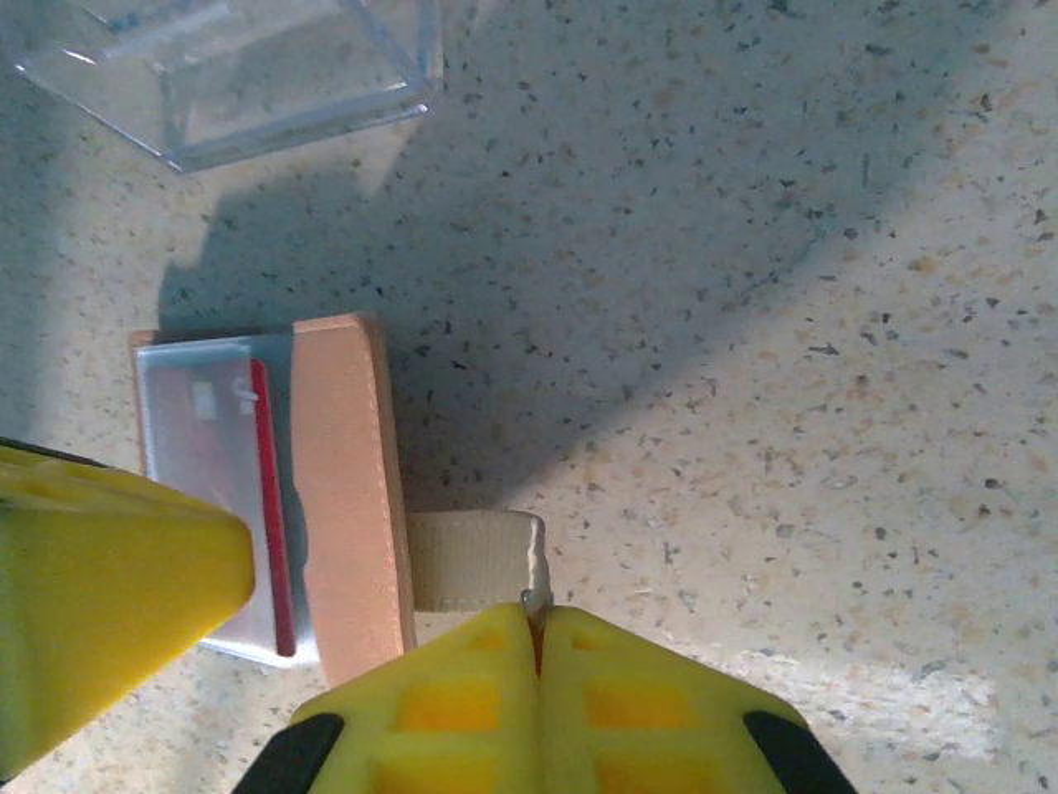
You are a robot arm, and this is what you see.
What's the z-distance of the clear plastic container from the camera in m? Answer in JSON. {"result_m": 0.199}
